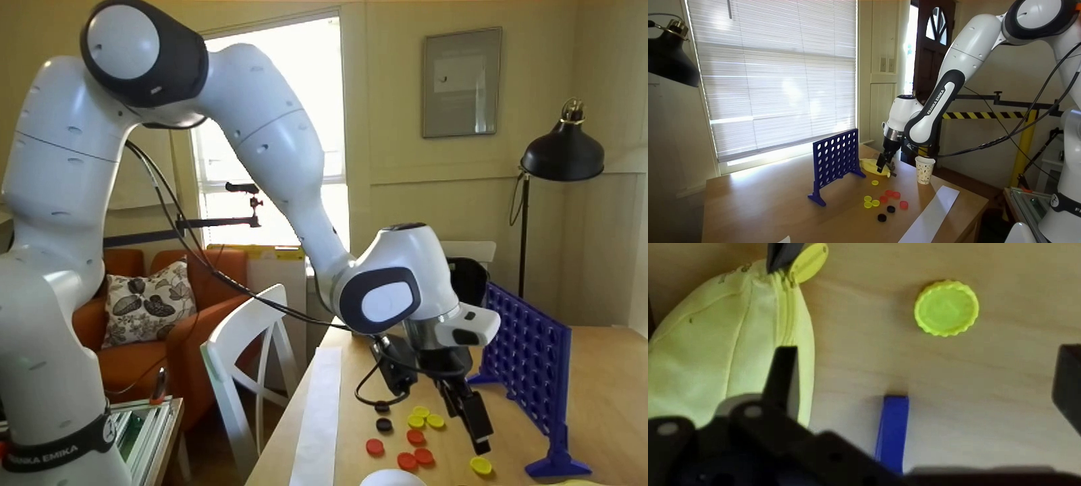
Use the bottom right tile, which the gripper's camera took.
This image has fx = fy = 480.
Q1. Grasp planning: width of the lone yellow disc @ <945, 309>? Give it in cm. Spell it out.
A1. three centimetres

